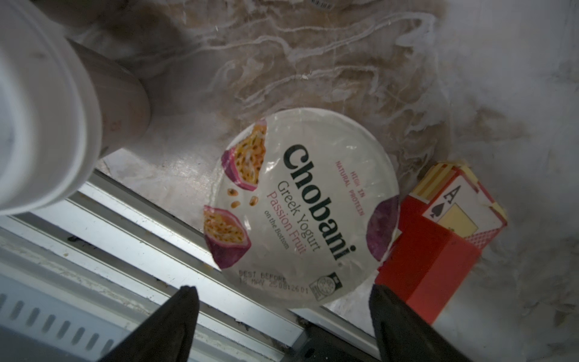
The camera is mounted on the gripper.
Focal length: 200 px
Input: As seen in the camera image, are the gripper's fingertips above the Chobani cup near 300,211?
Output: No.
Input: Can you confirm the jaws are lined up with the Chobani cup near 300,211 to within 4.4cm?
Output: yes
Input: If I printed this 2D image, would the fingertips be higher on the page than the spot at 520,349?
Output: Yes.
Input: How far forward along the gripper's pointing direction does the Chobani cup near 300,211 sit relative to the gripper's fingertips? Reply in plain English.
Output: Projected onto the approach axis, the distance from the fingertips to the Chobani cup near 300,211 comes to 2.2cm.
